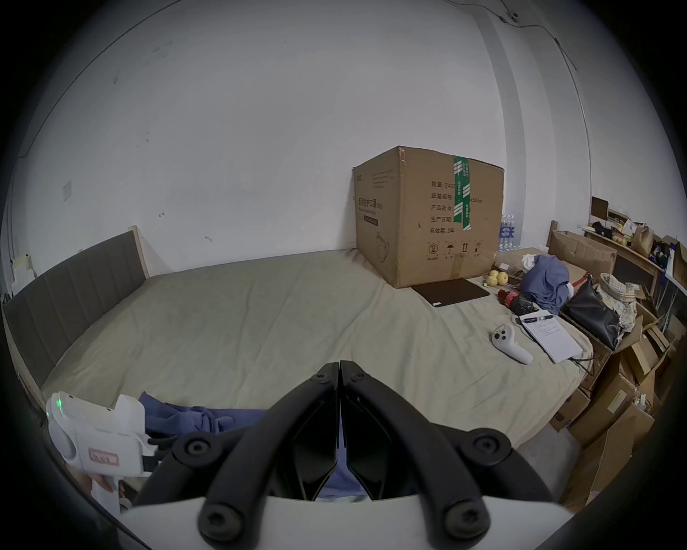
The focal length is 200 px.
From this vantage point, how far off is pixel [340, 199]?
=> around 116.0cm
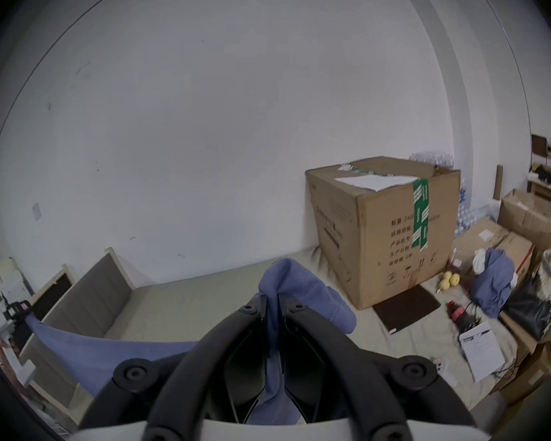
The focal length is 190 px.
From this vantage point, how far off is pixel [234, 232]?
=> around 115.4cm
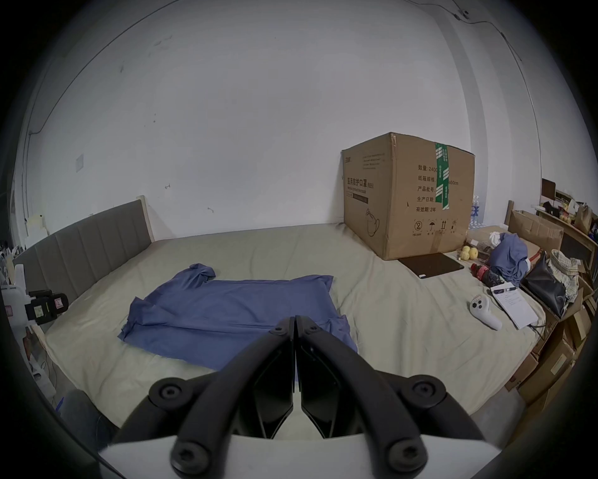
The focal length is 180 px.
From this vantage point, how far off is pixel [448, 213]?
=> around 61.3cm
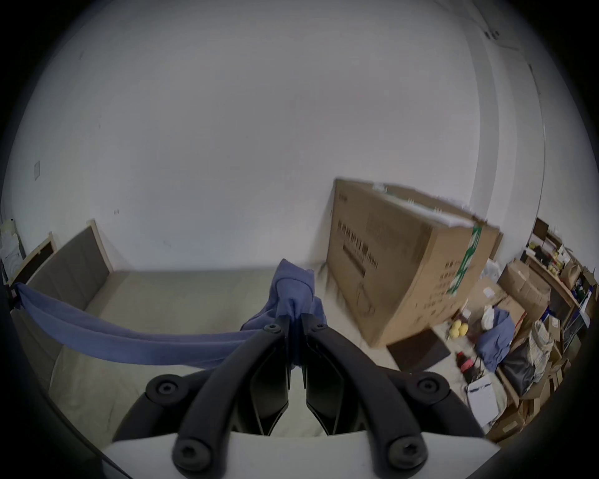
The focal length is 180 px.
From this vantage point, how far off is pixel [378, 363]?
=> around 46.6cm
